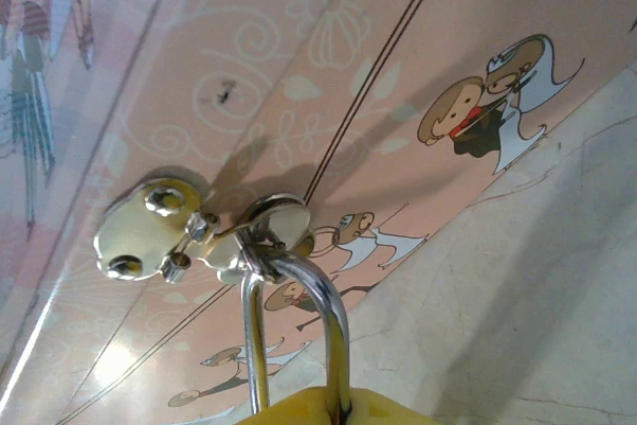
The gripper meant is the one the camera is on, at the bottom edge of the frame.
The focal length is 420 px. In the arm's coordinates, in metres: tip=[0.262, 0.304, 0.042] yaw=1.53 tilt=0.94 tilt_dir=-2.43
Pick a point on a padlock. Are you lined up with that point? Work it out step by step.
Padlock: at (330, 318)
Spot straight below the gripper: (414, 395)
Offset right in the picture ≈ 0.012 m, after correcting for the viewing angle (in raw pixels, the point is left of the landing spot)
Offset up in the picture ≈ 0.021 m
Picture right, in the arm's axes = (cos(yaw), sin(yaw)) = (cos(1.53), sin(1.53)) = (0.041, 0.999)
Picture up, in the arm's axes = (-sin(yaw), cos(yaw)) = (-0.999, 0.041)
Move = offset right × picture right + offset up × picture up = 0.012 × (0.041, 0.999) + 0.021 × (-0.999, 0.041) = (-0.020, 0.013) m
Goal = tip + move = (0.262, 0.304) + (-0.020, 0.013) = (0.242, 0.317) m
Distance to move = √((-0.020)² + 0.013²) = 0.024 m
Lined up (within 0.02 m)? 0.024 ≥ 0.02, so no
